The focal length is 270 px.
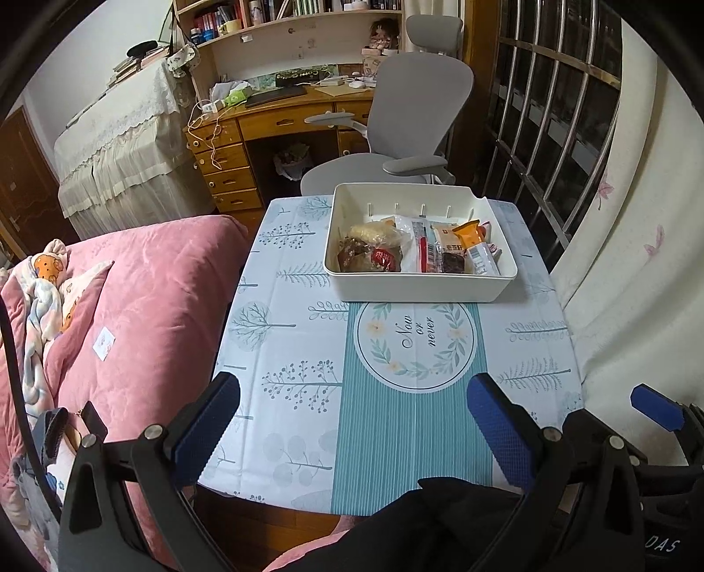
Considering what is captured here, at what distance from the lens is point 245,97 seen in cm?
108.5

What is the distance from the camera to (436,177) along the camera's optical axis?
2.773 feet

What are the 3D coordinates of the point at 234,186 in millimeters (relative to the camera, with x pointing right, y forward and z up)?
(-689, 1416, 667)

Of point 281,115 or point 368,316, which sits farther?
point 281,115

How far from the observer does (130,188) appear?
3.945 feet

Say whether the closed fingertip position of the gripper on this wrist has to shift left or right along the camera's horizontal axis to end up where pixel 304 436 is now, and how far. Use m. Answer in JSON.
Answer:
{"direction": "left", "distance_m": 0.066}

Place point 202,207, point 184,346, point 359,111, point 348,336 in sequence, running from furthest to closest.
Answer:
1. point 202,207
2. point 359,111
3. point 184,346
4. point 348,336

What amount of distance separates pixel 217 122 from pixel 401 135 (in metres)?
0.930

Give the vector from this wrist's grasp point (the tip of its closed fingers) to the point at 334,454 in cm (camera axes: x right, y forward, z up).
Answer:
(-2.3, 20.7, -18.5)

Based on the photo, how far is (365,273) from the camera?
0.396 metres

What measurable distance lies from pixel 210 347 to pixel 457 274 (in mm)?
755

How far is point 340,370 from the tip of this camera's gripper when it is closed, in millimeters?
288

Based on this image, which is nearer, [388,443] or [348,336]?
[388,443]

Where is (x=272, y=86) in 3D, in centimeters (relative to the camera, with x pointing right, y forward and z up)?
(-48.0, 124.2, 131.2)

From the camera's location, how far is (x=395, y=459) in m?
0.328

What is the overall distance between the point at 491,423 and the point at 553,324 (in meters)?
0.476

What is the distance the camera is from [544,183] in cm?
52.4

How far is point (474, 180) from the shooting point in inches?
39.46

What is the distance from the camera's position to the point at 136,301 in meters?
0.677

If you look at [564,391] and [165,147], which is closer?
[564,391]

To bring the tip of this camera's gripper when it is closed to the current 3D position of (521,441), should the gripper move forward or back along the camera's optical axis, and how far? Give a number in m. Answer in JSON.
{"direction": "back", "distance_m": 0.066}

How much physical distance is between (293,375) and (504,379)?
340mm

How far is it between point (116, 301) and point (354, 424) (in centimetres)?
89.7

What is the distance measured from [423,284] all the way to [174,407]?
68.2 centimetres

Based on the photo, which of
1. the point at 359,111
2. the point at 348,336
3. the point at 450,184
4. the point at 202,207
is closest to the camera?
the point at 348,336

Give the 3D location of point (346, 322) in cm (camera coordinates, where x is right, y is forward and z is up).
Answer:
(-0.6, 45.4, -4.0)

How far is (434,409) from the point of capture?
1.189ft
